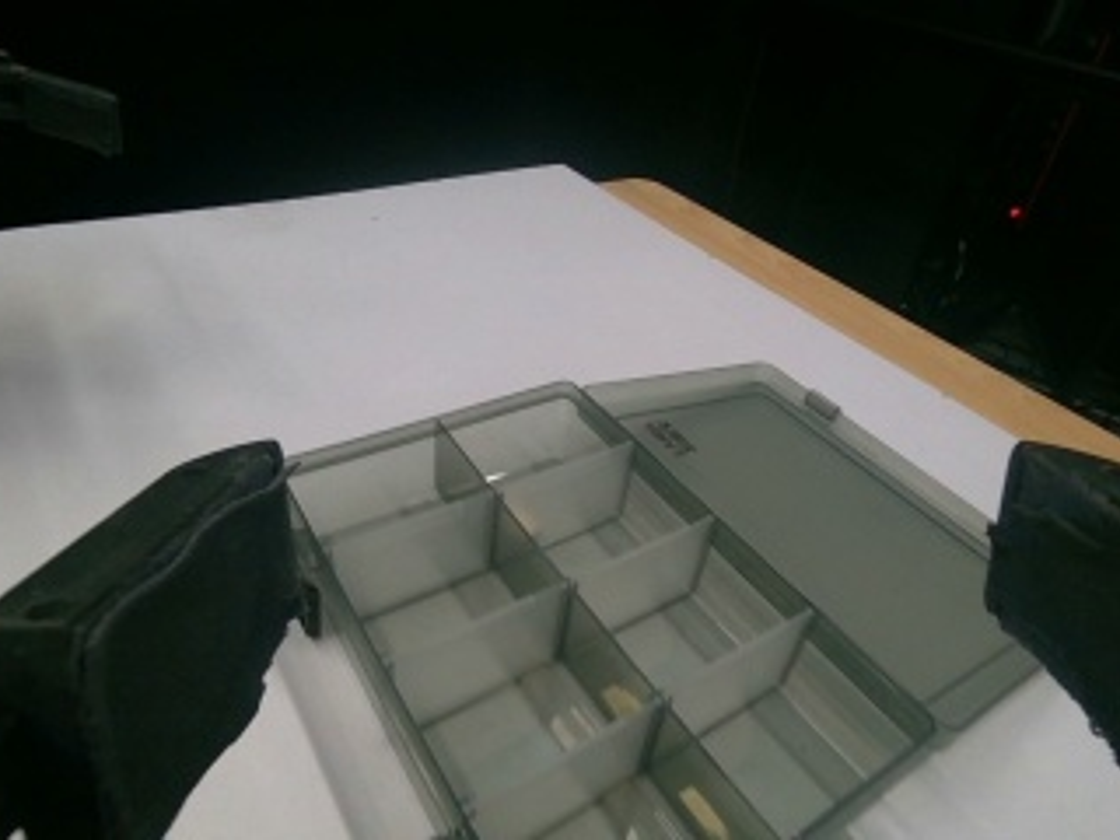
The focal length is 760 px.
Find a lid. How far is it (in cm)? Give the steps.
Position in the image: (859, 526)
Opposite edges: (696, 373), (1024, 678)
Span in pixels = √((1024 − 696)² + (678 − 373)²) = 448 px
Physical span ≈ 19.7 cm
Depth = focal length × physical span ÷ span in pixels = 760 × 19.7 ÷ 448 = 33.4 cm
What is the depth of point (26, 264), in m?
0.445
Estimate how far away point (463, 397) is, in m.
0.391
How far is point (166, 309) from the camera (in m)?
0.426
